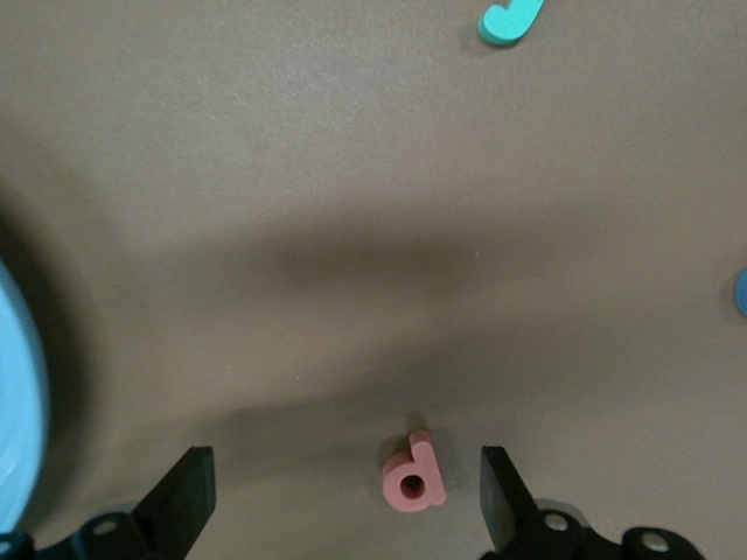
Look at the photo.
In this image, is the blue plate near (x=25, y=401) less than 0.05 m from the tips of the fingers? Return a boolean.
false

